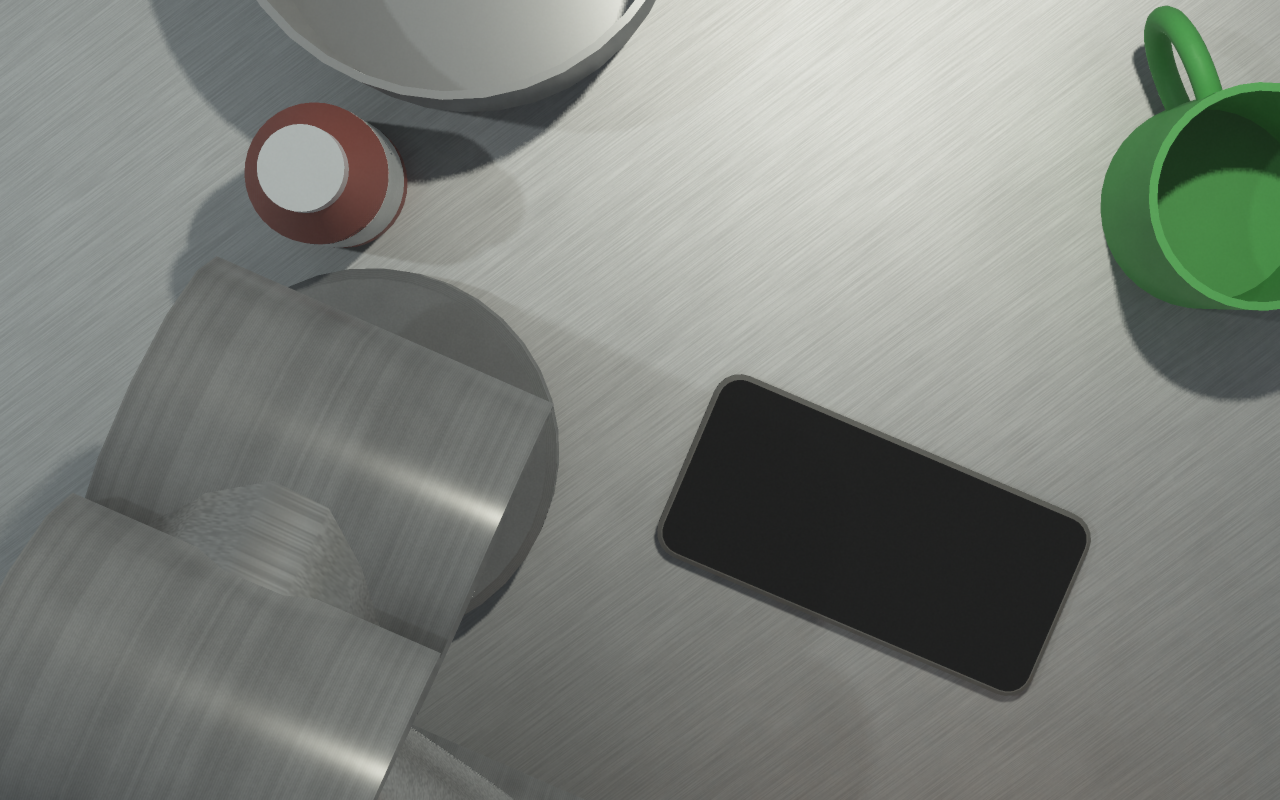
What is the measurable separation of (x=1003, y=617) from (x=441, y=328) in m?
0.246

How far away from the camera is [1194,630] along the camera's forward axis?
973mm

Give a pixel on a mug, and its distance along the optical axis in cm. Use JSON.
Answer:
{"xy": [1198, 183], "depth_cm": 96.1}

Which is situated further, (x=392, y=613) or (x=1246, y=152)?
(x=1246, y=152)

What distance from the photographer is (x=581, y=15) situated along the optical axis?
958 mm

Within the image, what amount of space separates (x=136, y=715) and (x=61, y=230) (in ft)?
1.137

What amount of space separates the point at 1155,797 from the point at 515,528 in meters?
0.276

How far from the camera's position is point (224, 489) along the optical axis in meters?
0.734

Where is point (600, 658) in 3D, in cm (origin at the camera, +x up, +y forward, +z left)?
(-10.2, 97.3, 1.6)

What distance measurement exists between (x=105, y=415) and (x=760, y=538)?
0.858 ft

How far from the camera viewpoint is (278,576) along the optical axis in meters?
0.715

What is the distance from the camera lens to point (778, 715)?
3.196ft

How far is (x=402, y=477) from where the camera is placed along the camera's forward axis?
2.417 ft

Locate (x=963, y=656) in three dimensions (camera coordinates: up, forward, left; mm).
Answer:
(-100, 965, -126)

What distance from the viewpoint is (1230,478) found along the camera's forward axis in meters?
0.970

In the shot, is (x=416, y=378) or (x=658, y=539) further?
(x=658, y=539)

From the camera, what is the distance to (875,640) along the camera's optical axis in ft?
3.168

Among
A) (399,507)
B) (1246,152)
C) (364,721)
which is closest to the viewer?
(364,721)
